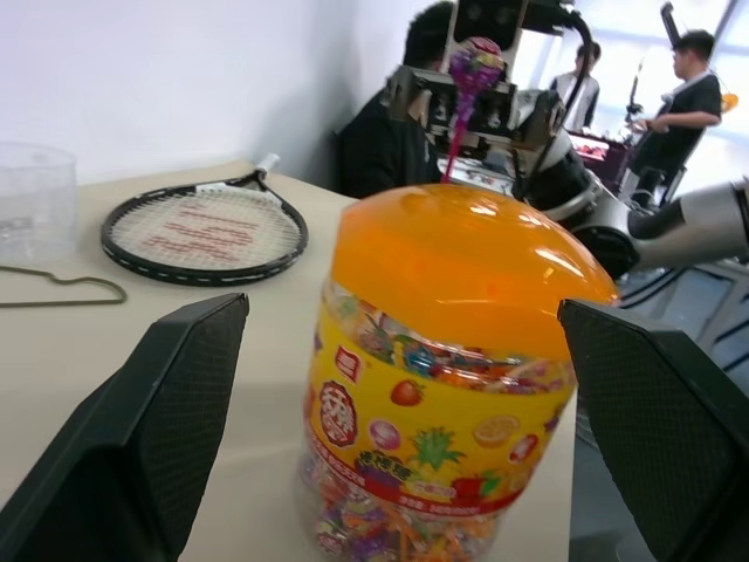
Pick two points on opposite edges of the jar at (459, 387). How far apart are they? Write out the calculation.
Real size ~ 12.1 cm
Edges: (313, 351), (562, 414)
Apparent size = sqrt((562 - 313)**2 + (414 - 351)**2) = 257 px
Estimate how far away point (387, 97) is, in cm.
24.3
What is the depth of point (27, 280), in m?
0.451
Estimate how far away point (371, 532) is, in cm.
23.5
